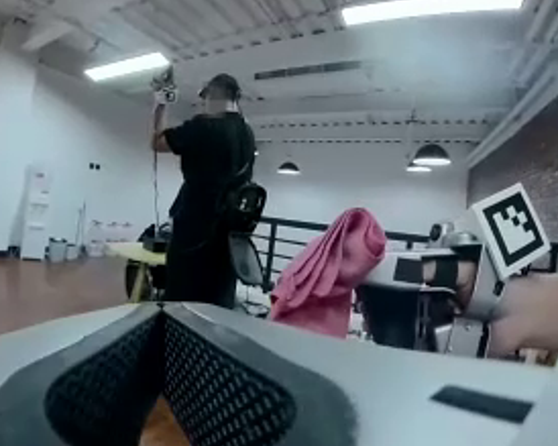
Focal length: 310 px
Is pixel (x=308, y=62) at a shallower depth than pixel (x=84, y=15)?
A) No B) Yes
A
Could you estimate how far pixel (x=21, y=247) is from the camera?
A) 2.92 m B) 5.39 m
A
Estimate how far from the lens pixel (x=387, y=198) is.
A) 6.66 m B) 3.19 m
A
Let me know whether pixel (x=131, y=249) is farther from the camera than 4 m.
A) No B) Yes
A
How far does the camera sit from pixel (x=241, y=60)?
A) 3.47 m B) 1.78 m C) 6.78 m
A
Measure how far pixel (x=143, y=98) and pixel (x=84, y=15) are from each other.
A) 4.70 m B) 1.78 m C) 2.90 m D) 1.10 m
C
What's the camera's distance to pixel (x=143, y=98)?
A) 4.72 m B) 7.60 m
A
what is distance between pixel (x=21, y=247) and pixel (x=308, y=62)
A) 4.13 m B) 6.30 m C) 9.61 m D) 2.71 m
A
